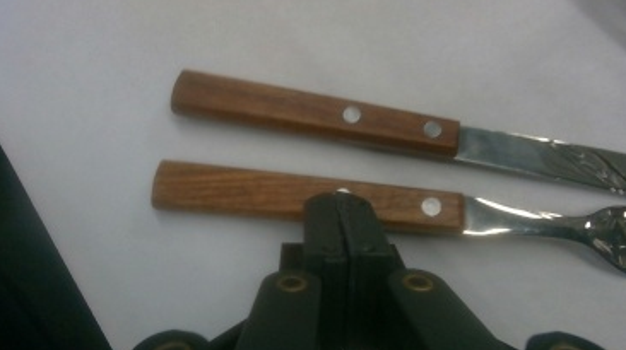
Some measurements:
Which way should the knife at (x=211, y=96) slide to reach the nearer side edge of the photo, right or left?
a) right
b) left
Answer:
b)
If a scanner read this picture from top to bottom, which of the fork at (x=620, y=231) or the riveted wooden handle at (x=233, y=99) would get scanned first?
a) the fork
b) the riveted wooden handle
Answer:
b)
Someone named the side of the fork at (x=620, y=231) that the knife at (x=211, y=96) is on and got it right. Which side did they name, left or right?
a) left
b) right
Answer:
a)
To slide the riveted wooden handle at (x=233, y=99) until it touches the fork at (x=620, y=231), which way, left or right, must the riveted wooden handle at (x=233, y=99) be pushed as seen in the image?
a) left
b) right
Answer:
b)
